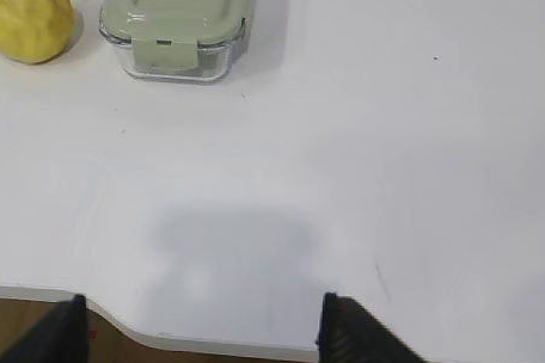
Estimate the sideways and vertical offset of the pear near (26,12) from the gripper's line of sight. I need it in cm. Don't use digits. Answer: left by twelve centimetres; up by three centimetres
